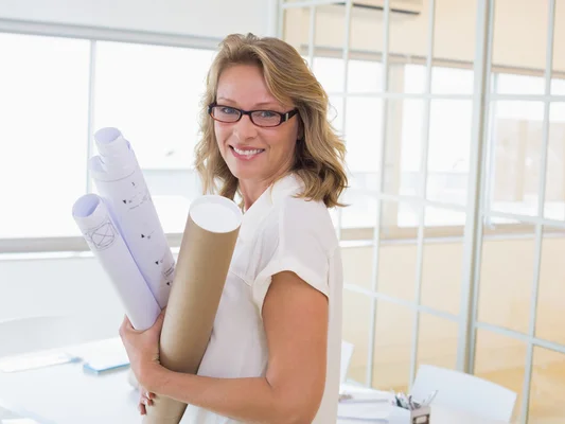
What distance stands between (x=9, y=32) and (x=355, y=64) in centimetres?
188

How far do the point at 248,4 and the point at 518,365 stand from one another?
2.75 metres

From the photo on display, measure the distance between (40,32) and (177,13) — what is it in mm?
797

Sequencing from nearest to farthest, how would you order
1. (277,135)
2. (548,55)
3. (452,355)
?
(277,135), (548,55), (452,355)

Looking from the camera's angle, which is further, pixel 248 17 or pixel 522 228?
pixel 248 17

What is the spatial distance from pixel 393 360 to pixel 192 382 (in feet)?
9.15

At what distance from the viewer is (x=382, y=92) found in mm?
3875

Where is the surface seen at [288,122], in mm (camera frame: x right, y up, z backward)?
(11, 149, -1312)

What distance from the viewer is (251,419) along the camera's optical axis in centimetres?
115

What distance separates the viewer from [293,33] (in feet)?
14.9

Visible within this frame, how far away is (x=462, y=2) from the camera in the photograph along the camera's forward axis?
3.36 m

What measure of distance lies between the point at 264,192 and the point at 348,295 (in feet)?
9.46

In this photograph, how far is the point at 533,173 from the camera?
3.05 m

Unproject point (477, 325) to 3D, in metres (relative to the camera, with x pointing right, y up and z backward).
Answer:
(0.83, -0.49, -3.35)

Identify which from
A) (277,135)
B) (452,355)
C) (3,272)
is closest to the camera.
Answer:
(277,135)

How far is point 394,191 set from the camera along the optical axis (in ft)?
12.6

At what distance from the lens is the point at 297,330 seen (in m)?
1.13

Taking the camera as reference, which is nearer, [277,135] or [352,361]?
[277,135]

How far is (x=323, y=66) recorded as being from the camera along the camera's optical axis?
4285 millimetres

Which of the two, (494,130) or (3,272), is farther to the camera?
(3,272)

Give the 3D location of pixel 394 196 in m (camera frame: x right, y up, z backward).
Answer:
(0.54, 0.07, -3.82)

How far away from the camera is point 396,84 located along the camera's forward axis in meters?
3.78

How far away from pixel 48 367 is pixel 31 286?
1.64 meters
